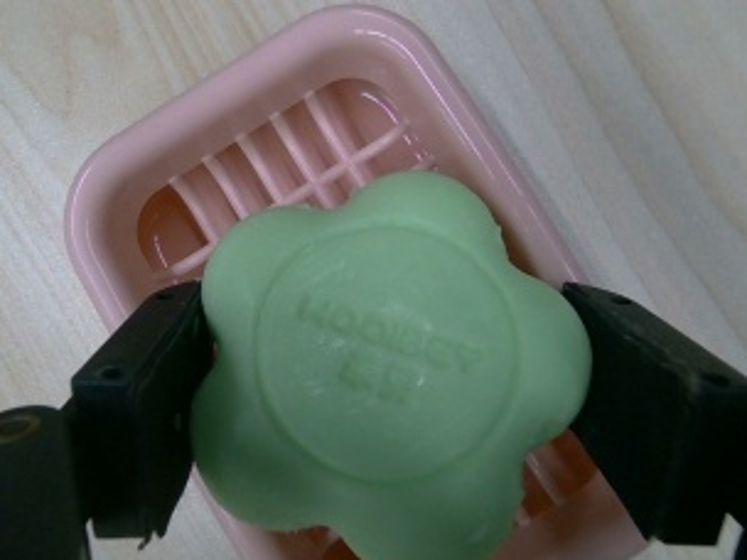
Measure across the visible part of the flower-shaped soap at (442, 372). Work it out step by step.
Physical size ≈ 5.2 cm
Endpoints: (220, 353), (585, 385)
Size in pixels = √((585 − 220)² + (385 − 353)²) = 366 px
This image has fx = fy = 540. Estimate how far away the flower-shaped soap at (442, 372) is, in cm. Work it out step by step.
Depth = focal length × physical size ÷ size in pixels = 540 × 5.2 ÷ 366 = 7.7 cm
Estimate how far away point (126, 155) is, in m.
0.107
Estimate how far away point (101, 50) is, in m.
0.141
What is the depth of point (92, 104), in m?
0.141
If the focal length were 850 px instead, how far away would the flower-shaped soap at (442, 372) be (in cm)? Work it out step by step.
Depth = focal length × physical size ÷ size in pixels = 850 × 5.2 ÷ 366 = 12.1 cm
